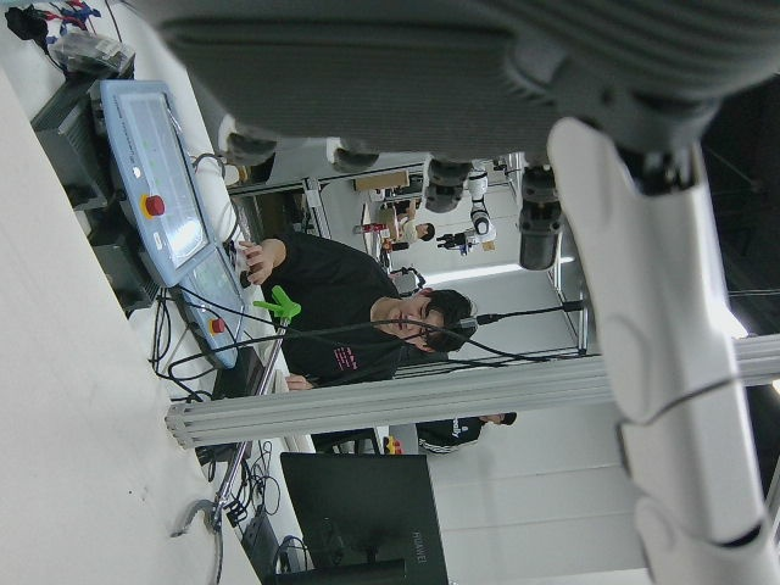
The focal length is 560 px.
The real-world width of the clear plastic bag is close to 5.6 cm.
